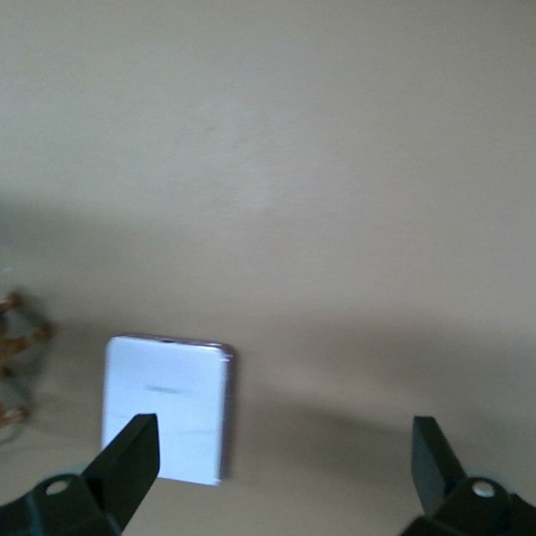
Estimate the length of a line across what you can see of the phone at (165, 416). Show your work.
Real span ≈ 8.5 cm
Edges: (161, 477), (172, 338)
Span in the image = √((172 − 161)² + (477 − 338)²) = 139 px
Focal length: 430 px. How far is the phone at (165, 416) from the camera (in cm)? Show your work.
Distance = focal length × real span ÷ span in the image = 430 × 8.5 ÷ 139 = 26.3 cm
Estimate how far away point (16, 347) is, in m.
0.256
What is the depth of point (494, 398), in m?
0.259
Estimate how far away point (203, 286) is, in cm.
26.8
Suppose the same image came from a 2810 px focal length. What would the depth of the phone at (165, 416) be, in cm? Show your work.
Distance = focal length × real span ÷ span in the image = 2810 × 8.5 ÷ 139 = 171.8 cm
